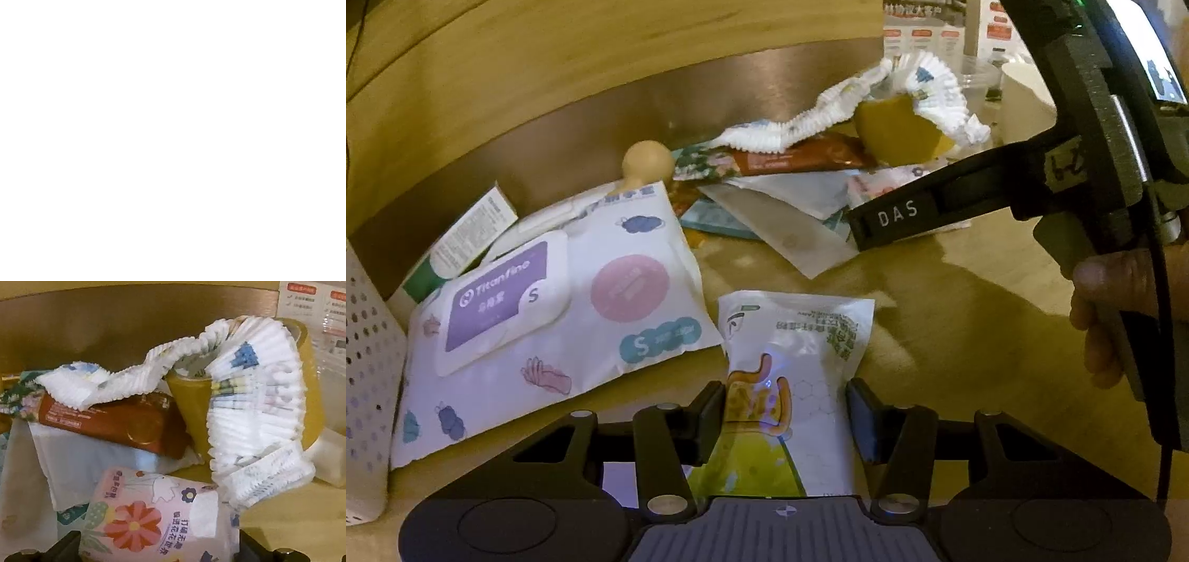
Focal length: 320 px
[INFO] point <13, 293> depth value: 9 inches
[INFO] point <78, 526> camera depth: 6 inches
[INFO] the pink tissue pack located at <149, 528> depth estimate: 5 inches
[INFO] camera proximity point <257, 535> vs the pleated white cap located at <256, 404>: The pleated white cap located at <256, 404>
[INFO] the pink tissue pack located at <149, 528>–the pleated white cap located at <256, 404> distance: 3 inches
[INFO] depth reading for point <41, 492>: 7 inches
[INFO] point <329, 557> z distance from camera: 6 inches
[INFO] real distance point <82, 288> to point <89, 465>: 6 inches
